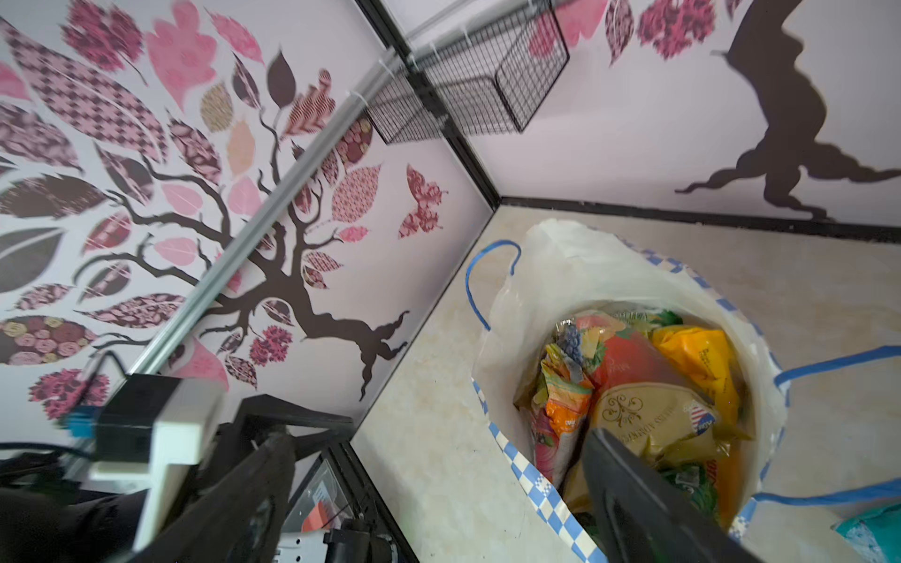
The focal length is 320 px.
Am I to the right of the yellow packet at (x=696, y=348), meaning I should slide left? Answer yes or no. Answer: No
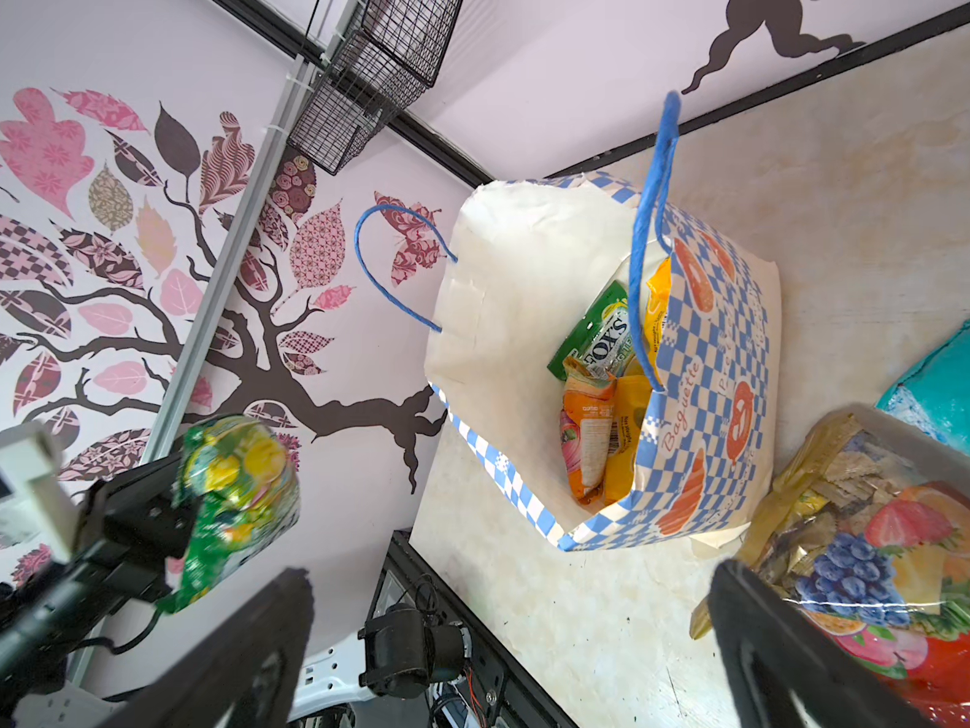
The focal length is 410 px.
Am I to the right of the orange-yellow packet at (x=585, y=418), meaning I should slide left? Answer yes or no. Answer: No
